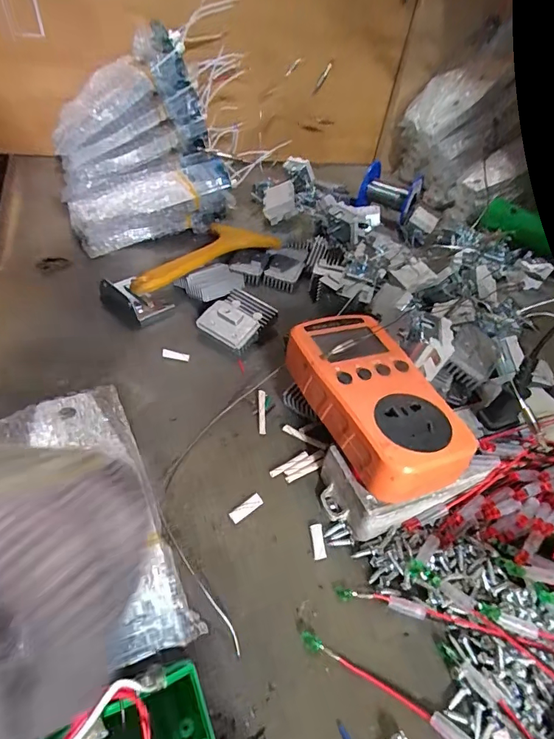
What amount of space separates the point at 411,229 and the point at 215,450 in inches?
15.77

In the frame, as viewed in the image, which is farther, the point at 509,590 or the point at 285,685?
the point at 509,590

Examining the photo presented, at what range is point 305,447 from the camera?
0.30 meters

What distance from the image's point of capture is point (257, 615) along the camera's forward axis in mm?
221

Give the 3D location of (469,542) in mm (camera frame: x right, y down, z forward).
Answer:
(114, 102, 259)

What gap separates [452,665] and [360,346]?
0.583 ft

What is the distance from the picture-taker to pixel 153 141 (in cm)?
48.4

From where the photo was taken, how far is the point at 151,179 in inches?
18.44

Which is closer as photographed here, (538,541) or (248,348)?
(538,541)

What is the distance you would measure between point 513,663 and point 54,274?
0.44 meters

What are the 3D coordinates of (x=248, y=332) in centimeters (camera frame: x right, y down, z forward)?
(-2.4, -3.0, 36.1)

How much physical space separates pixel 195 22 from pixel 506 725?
25.22 inches

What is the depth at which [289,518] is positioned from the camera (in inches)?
10.31

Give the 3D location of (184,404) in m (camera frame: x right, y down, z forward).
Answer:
(-0.065, 0.025, 0.312)

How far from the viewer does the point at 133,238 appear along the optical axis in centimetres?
45.0

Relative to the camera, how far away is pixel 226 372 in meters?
0.34

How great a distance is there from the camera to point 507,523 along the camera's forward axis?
0.25m

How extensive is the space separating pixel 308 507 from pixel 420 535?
67 millimetres

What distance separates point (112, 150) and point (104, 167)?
0.02 m

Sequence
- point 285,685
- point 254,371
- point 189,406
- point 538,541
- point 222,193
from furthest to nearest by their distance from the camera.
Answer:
point 222,193, point 254,371, point 189,406, point 538,541, point 285,685

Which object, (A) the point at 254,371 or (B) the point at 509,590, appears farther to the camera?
(A) the point at 254,371

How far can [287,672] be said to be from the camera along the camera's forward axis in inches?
8.16

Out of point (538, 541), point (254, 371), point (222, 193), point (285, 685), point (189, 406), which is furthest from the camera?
point (222, 193)
